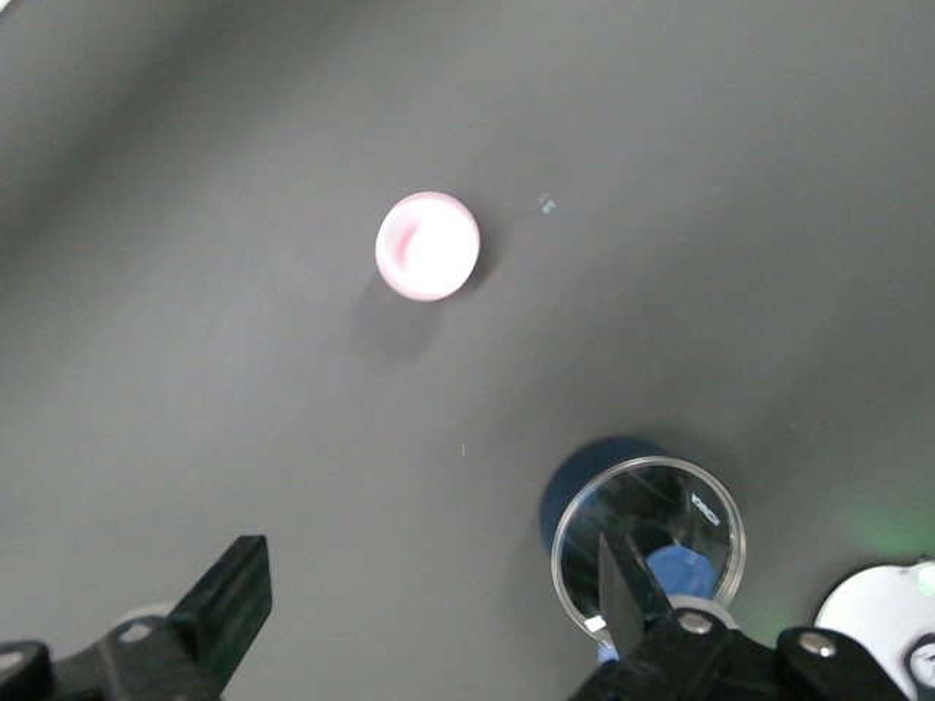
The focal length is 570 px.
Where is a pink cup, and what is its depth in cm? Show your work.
Location: (427, 246)
Endpoints: (402, 297), (451, 197)
Size in pixels = sqrt((451 - 402)**2 + (297 - 197)**2) = 111 px
Real size ~ 8.4 cm
Distance from the camera = focal length * real size / size in pixels = 570 * 8.4 / 111 = 43.1 cm
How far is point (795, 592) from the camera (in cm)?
59.0
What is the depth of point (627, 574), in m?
0.12
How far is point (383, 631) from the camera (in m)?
0.55
